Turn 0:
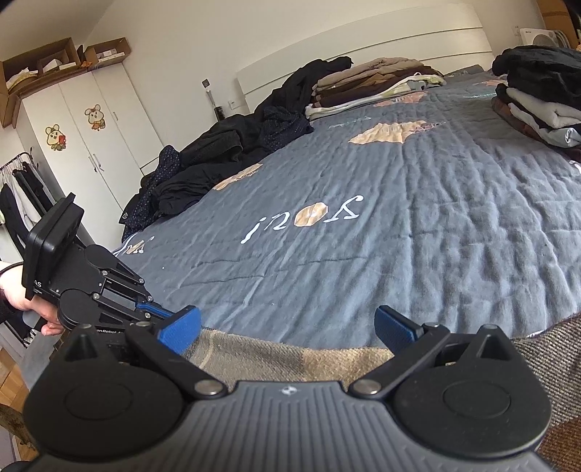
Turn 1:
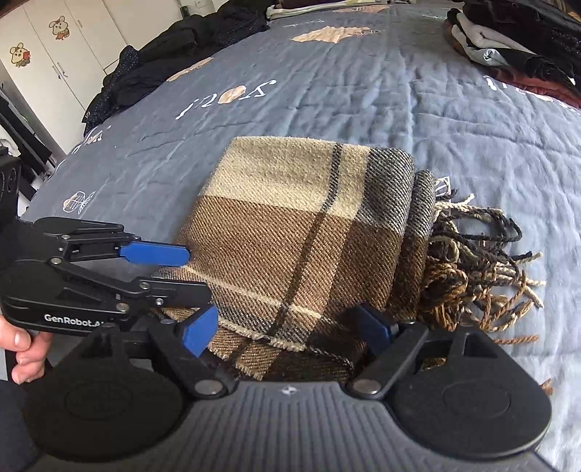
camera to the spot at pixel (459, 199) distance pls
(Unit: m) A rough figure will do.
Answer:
0.18 m
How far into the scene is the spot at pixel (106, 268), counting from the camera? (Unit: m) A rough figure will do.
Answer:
0.26 m
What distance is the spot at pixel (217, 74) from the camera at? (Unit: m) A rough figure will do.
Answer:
0.58 m
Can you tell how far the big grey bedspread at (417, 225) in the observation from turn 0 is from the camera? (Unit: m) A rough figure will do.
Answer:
0.30 m
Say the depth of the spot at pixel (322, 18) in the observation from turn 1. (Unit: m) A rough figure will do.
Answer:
0.79 m
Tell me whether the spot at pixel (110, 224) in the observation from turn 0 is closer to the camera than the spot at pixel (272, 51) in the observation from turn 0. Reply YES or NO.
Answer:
NO
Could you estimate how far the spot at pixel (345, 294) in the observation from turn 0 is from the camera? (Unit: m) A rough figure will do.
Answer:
0.27 m
